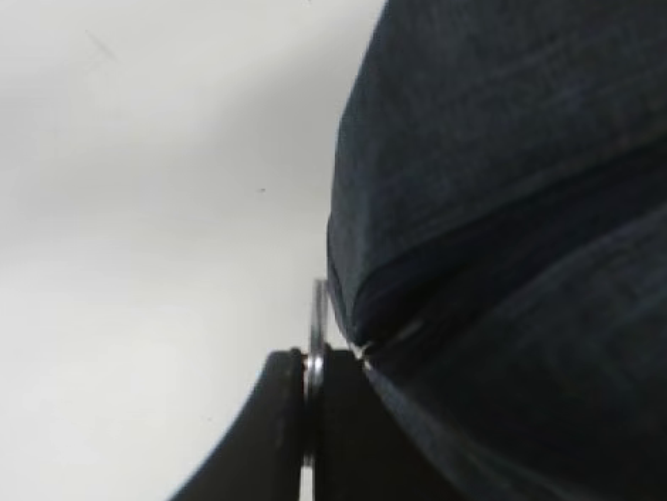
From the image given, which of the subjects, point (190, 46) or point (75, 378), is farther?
point (190, 46)

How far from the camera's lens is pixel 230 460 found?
0.083 meters

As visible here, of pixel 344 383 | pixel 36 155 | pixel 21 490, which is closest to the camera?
pixel 344 383

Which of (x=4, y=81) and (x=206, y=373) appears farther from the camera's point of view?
(x=4, y=81)

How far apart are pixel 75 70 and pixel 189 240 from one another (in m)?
0.137

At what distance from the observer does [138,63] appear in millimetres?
369

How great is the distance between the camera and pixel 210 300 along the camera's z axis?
0.285m

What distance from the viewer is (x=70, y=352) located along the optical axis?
27.8 cm

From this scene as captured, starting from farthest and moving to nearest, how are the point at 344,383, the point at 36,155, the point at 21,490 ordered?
1. the point at 36,155
2. the point at 21,490
3. the point at 344,383

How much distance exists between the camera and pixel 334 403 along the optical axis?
9.8cm

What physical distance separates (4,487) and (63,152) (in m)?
0.161

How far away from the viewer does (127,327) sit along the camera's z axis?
0.924 ft

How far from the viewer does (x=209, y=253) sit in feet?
0.976

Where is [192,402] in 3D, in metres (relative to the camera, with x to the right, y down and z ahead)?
(-0.053, 0.057, 0.261)

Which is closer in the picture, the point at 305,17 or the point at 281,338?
the point at 281,338

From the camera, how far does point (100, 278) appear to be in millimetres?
296

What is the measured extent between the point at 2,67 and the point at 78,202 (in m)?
0.116

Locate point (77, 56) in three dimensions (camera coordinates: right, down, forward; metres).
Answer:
(-0.139, -0.106, 0.377)

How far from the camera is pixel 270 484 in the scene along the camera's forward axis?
0.257 ft

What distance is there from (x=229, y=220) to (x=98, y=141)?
0.088 meters

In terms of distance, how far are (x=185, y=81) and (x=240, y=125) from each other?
0.046 m

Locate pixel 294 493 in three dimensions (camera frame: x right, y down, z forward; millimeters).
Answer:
(-5, 29, 84)
